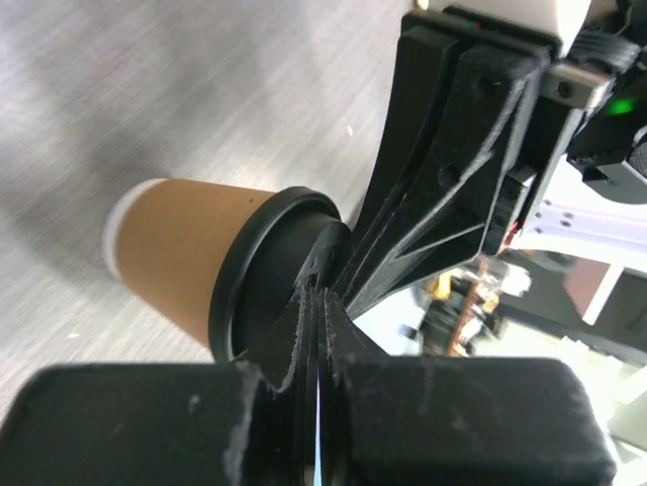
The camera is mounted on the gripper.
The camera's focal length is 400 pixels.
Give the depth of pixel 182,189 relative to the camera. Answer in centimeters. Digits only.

19.0

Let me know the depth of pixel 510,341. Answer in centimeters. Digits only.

399.7

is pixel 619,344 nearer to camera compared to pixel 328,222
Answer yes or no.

No.

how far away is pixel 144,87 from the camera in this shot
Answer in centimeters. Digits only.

18.4

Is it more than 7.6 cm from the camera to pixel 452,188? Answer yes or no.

Yes.

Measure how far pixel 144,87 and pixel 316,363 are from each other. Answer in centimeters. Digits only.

16.6

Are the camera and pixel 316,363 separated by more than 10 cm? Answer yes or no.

No.

